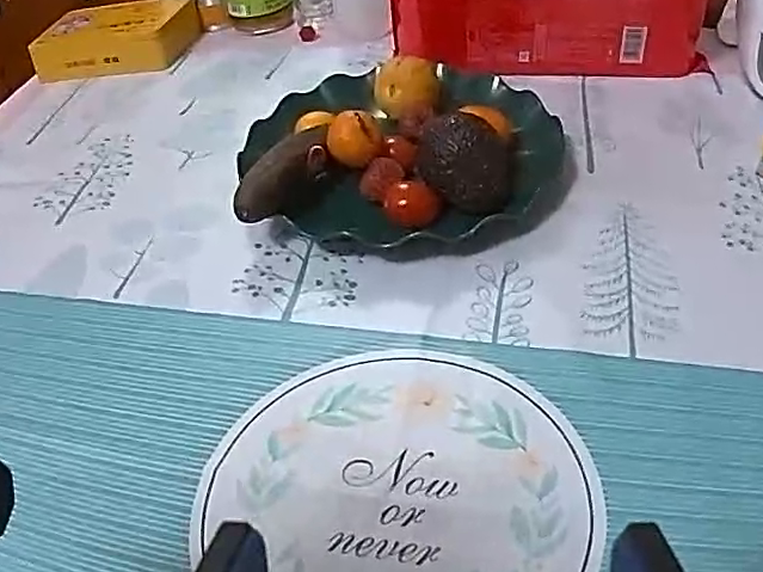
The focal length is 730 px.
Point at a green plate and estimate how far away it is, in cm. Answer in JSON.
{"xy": [338, 216], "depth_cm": 49.1}
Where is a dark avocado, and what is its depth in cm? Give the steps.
Pixel: (465, 157)
Opposite edges: (427, 125), (507, 200)
Size in the image = sqrt((507 - 427)**2 + (200 - 125)**2) = 110 px
Physical size ~ 7.2 cm
Depth = focal length * physical size / size in the image = 730 * 7.2 / 110 = 47.8 cm
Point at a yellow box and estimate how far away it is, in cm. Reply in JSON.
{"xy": [120, 38], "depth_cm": 66.4}
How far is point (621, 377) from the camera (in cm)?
39.6
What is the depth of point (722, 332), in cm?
41.5
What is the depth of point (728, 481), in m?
0.347
